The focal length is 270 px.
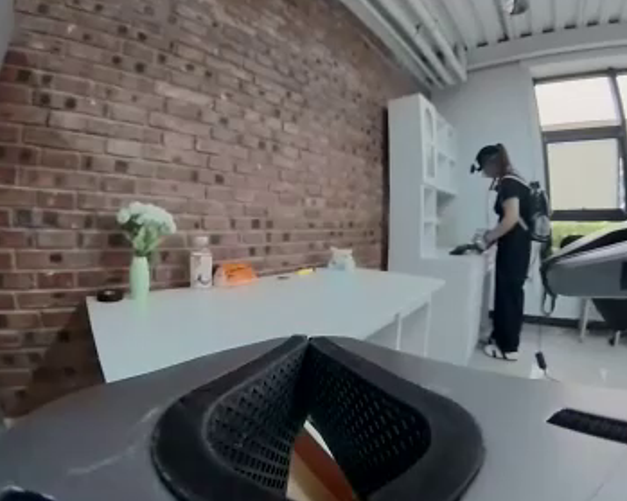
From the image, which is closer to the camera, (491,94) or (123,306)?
(123,306)

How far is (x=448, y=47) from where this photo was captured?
1779 millimetres

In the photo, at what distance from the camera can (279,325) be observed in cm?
65.5

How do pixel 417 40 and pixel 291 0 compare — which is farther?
pixel 417 40

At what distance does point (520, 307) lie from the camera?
167.6 centimetres

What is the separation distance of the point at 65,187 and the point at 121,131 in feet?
0.79

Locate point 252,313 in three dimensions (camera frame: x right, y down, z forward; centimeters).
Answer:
(-16.2, 17.2, 72.6)

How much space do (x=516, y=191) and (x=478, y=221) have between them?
83.0 centimetres

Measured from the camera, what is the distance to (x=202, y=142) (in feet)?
2.94

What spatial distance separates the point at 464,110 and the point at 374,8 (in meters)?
1.58

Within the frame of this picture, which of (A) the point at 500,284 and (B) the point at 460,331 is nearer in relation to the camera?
(B) the point at 460,331

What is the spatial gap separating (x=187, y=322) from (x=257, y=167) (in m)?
0.71

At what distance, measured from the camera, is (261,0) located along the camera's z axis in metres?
0.95

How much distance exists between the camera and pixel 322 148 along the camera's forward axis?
54.65 inches

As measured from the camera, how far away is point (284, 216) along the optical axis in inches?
48.97

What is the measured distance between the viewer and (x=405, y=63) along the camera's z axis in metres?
2.14

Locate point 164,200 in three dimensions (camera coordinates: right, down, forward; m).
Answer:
(-0.501, -0.158, 0.830)

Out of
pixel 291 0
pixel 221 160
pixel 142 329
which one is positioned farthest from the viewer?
pixel 291 0

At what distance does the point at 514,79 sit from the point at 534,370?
262.8cm

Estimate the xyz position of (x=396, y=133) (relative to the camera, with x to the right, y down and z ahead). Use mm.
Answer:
(592, -808, 1761)

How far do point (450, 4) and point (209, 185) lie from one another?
8.136 ft

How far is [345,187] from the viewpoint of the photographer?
5.165 ft

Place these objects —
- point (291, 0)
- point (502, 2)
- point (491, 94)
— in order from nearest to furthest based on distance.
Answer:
point (291, 0) < point (502, 2) < point (491, 94)
